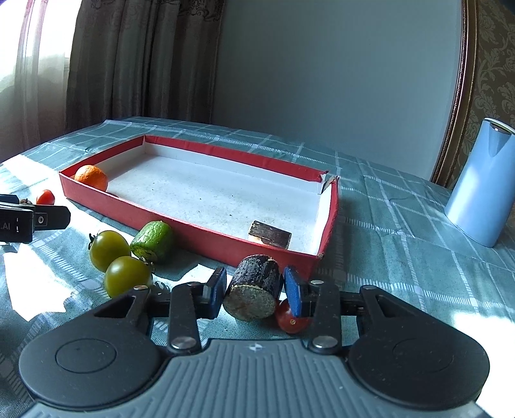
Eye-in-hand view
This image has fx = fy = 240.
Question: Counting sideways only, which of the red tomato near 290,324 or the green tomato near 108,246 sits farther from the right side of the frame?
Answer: the green tomato

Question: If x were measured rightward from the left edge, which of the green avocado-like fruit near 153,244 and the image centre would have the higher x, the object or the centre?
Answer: the centre

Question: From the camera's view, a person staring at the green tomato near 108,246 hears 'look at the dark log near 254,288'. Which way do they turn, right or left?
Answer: right

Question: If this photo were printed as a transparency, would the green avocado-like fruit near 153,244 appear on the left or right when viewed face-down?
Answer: right

